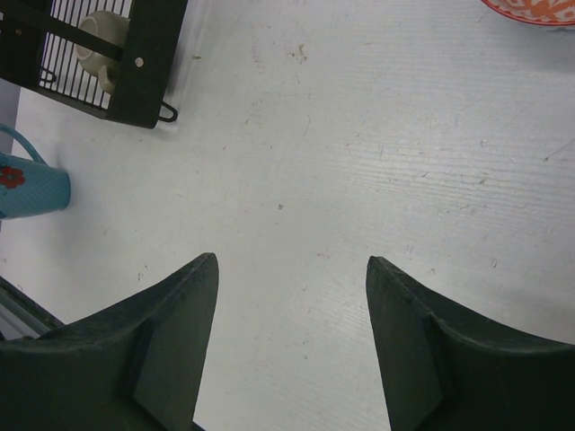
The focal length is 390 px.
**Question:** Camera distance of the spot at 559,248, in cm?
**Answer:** 21.6 cm

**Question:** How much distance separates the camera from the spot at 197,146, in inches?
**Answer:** 15.2 in

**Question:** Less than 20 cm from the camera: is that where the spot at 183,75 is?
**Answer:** no

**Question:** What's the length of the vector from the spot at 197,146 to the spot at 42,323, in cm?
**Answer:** 36.5 cm

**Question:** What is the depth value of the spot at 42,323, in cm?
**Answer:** 54.3 cm

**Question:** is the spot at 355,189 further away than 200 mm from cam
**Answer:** yes

